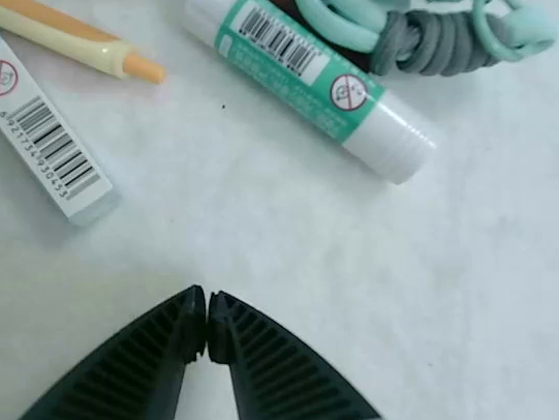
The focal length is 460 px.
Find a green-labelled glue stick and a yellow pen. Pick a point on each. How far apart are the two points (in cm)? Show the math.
Green-labelled glue stick: at (311, 79), depth ≈ 13.1 cm
Yellow pen: at (54, 31), depth ≈ 13.8 cm
Offset across the image ≈ 7.7 cm
Depth offset = 13.8 − 13.1 = 0.7 cm
Straight-line distance = √(offset across the image² + depth offset²) = √(7.7² + 0.7²) = 7.7 cm
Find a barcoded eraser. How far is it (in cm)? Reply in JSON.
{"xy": [30, 132], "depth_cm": 13.3}
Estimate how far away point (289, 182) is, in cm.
14.5
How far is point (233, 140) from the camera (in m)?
0.146
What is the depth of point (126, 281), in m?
0.140
